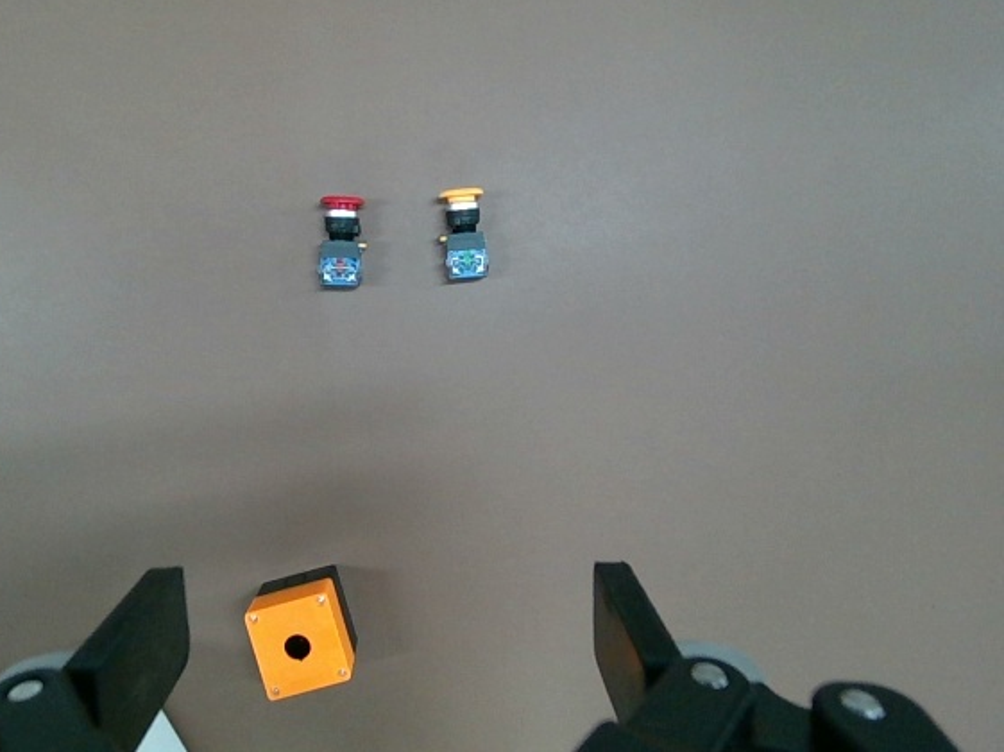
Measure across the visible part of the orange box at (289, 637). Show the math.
True span ≈ 8.3 cm
Endpoints: (251, 648), (349, 621)
Span in pixels = √((349 - 251)² + (648 - 621)²) = 102 px
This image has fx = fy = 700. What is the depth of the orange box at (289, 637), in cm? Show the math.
Distance from the camera = focal length × true span / span in pixels = 700 × 8.3 / 102 = 57.0 cm
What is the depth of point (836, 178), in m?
0.618
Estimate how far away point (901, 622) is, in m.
0.637
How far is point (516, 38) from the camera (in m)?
0.610
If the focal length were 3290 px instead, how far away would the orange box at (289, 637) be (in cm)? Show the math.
Distance from the camera = focal length × true span / span in pixels = 3290 × 8.3 / 102 = 267.7 cm
